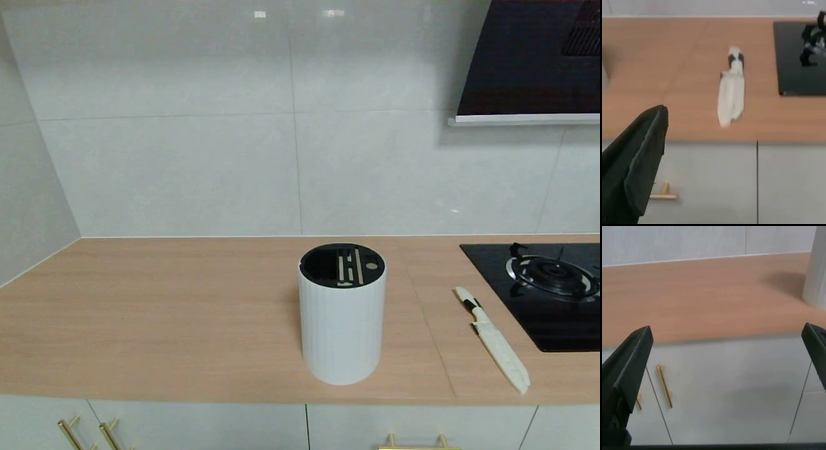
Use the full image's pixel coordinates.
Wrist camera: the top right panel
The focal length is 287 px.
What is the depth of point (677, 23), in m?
0.77
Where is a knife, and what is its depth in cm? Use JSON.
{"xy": [731, 89], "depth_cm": 45.5}
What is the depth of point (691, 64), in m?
0.56
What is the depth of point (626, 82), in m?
0.50
